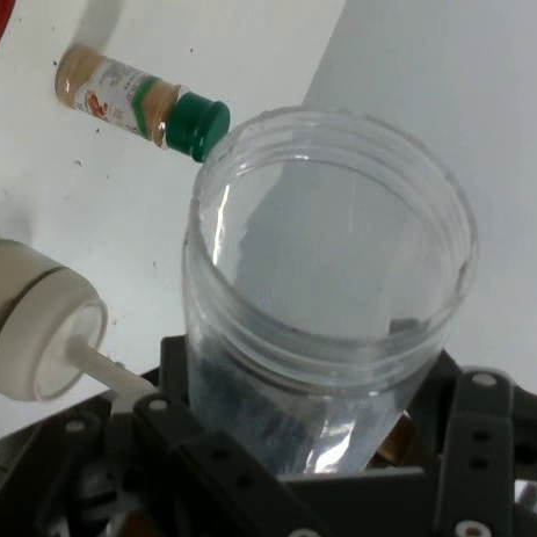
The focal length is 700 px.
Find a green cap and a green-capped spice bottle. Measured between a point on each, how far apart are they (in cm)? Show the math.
Green cap: at (200, 121), depth ~ 38.1 cm
Green-capped spice bottle: at (94, 84), depth ~ 40.5 cm
Offset in the image plane ~ 6.6 cm
Depth offset = 40.5 - 38.1 = 2.4 cm
Distance = sqrt(offset in the image plane**2 + depth offset**2) = sqrt(6.6**2 + 2.4**2) = 7.0 cm
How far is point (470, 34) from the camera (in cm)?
86.4
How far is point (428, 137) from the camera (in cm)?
93.0
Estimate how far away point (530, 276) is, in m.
0.94
